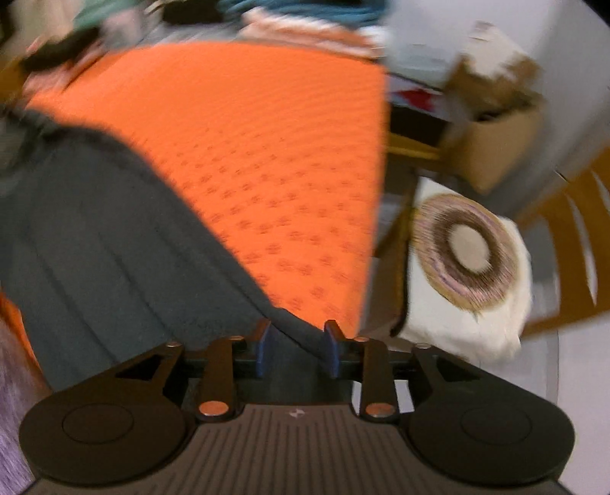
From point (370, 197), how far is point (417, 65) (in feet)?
3.043

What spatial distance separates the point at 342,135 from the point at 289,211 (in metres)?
0.120

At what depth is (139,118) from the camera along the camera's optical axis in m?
0.282

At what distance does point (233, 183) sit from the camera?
0.242 meters

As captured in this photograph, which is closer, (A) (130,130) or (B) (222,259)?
(B) (222,259)

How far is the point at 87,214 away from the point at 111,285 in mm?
90

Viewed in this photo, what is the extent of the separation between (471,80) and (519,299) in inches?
29.00

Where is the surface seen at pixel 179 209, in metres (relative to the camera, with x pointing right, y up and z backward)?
(-0.101, 0.041, -0.221)

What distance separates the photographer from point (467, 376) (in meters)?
0.066

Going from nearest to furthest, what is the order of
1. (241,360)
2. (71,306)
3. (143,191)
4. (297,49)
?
1. (241,360)
2. (71,306)
3. (143,191)
4. (297,49)

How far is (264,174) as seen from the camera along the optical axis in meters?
0.248

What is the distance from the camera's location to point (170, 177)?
24.1cm

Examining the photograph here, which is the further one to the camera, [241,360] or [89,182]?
[89,182]

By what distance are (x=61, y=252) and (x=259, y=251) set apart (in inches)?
7.50

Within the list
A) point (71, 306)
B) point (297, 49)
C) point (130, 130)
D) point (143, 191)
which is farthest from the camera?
point (297, 49)

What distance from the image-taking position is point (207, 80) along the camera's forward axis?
0.324m

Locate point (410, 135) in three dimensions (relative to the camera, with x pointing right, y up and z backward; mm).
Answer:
(364, 406, -823)

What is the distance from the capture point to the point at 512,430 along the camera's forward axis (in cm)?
3.9

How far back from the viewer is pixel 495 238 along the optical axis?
2.130ft

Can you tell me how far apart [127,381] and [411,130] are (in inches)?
37.75

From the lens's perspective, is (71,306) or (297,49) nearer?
(71,306)

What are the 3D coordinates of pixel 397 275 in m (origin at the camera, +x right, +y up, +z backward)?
(0.217, -0.037, -0.609)

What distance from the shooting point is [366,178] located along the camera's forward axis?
0.849 ft
